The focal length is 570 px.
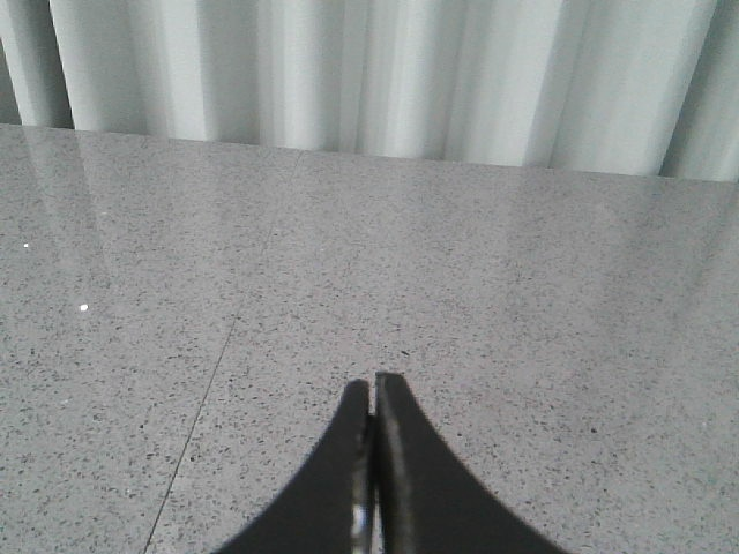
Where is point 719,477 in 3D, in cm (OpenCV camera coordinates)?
(20.1, 12.1, 32.5)

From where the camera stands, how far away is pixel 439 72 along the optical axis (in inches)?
25.75

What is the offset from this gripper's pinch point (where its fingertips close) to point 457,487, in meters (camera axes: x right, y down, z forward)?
(0.009, -0.003, -0.042)

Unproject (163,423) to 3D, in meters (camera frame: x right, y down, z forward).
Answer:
(-0.116, 0.092, 0.328)

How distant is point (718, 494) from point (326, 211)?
38.3 cm

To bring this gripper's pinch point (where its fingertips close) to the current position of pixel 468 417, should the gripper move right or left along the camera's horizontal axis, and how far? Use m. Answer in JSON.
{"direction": "right", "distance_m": 0.059}

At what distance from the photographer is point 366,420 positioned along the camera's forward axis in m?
0.095

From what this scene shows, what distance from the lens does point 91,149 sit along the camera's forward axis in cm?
64.7

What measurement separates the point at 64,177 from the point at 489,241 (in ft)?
1.414

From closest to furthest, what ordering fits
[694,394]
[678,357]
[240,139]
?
1. [694,394]
2. [678,357]
3. [240,139]

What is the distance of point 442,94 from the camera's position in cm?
67.3

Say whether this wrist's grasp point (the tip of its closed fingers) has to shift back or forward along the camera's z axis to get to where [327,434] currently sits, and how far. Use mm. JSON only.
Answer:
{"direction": "back", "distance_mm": 27}

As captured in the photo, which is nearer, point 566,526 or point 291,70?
point 566,526

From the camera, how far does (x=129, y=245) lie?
485 millimetres

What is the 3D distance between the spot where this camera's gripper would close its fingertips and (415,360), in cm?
27.4

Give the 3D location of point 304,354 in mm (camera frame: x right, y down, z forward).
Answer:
(-42, 62, 384)

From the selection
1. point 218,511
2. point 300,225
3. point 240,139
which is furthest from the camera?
point 240,139

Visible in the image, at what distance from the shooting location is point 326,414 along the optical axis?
1.120ft

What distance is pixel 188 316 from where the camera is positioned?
410 mm

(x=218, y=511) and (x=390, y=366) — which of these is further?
(x=390, y=366)

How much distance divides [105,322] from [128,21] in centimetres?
41.3

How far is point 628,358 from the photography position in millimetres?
405

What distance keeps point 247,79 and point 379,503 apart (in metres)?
0.648

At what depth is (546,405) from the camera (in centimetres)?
36.1

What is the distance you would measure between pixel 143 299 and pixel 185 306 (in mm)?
32

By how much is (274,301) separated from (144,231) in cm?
15.8
